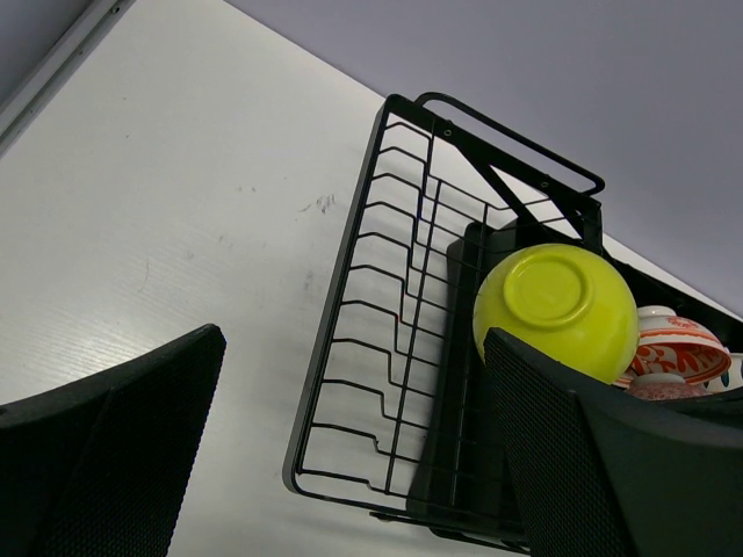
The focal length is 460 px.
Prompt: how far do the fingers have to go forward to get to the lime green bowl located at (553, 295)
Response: 3.7 inches.

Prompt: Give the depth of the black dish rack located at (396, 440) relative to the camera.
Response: 16.2 inches.

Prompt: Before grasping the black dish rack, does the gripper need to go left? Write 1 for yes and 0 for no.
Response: 0

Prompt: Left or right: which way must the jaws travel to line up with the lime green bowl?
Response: Right.

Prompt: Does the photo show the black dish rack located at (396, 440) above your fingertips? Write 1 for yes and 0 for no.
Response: 0.

